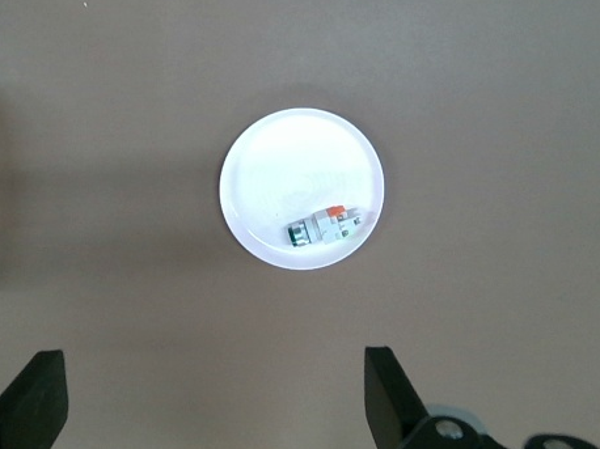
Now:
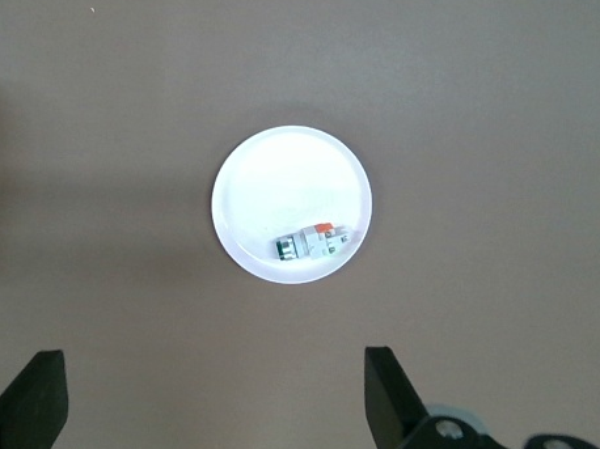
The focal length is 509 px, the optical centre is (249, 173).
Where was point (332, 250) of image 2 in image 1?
[345, 233]
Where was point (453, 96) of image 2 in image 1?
[464, 65]
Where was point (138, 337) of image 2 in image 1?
[156, 329]
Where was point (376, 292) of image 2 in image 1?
[394, 273]
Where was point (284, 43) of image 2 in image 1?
[283, 23]
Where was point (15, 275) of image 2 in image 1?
[31, 275]
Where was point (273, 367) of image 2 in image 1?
[293, 353]
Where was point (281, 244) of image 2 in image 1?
[292, 230]
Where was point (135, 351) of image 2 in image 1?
[155, 344]
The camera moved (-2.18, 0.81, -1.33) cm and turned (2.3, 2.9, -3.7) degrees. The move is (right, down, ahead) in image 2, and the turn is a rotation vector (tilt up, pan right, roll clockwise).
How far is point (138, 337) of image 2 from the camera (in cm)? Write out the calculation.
In image 1: (156, 329)
Lens distortion: small
Corrected for the turn = (156, 329) rotated by (-2.3, -2.9, 3.7) degrees = (117, 346)
Shift in x = 117 - 138 = -21 px
Pixels from centre = 117 - 249 = -132 px
Depth = (focal length * move right - pixels from centre * move ahead) / shift = (509 * (-2.18) - (-132) * (-1.33)) / (-21) = (-1109.62 - 175.56) / (-21) = -1285.18 / (-21) = 61.2 cm
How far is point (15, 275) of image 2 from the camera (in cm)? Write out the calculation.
In image 1: (31, 275)
Lens distortion: small
Corrected for the turn = (31, 275) rotated by (-2.3, -2.9, 3.7) degrees = (-9, 283)
Shift in x = -9 - 15 = -24 px
Pixels from centre = -9 - 249 = -258 px
Depth = (focal length * move right - pixels from centre * move ahead) / shift = (509 * (-2.18) - (-258) * (-1.33)) / (-24) = (-1109.62 - 343.14) / (-24) = -1452.76 / (-24) = 60.5 cm
